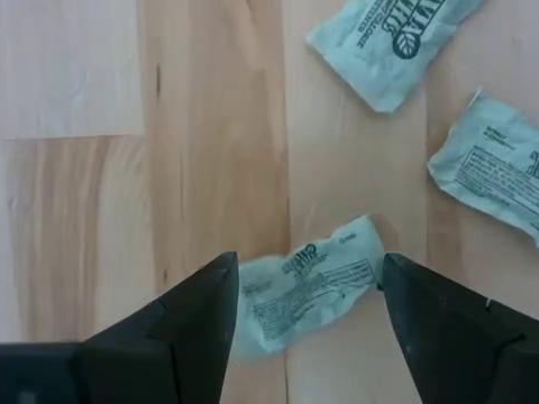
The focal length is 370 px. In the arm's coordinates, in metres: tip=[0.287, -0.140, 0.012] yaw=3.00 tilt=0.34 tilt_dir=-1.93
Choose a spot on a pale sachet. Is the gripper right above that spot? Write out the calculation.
Pale sachet: pixel (506, 166)
Going straight down, the gripper lands at: (312, 268)
Offset right in the picture ≈ 0.062 m
Offset up in the picture ≈ 0.031 m
Picture right, in the arm's axes = (cos(yaw), sin(yaw)) = (cos(3.00), sin(3.00)) = (-0.990, 0.141)
Picture up, in the arm's axes = (-sin(yaw), cos(yaw)) = (-0.141, -0.990)
Move = offset right × picture right + offset up × picture up = 0.062 × (-0.990, 0.141) + 0.031 × (-0.141, -0.990) = (-0.066, -0.022) m
New position = tip + move = (0.287, -0.140) + (-0.066, -0.022) = (0.221, -0.162) m
Length of the move = √((-0.066)² + (-0.022)²) = 0.070 m
Lined up (within 0.02 m)? 0.070 ≥ 0.02, so no
